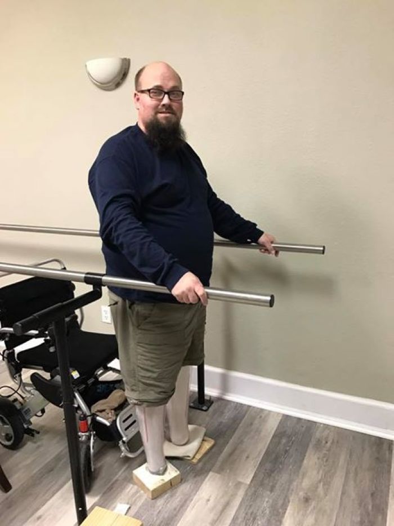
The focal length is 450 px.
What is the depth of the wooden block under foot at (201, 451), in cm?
189.6
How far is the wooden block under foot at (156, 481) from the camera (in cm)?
168.8
